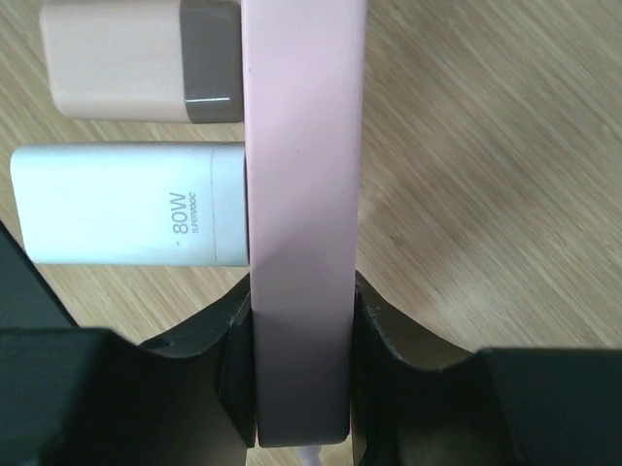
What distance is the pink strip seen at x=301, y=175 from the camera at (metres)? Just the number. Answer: 0.090
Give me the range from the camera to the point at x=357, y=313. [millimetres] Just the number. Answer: 105
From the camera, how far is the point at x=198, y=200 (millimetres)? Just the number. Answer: 92
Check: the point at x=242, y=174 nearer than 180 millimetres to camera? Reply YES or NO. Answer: YES.
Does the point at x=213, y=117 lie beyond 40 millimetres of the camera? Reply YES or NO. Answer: YES.
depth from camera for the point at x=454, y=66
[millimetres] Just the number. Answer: 219
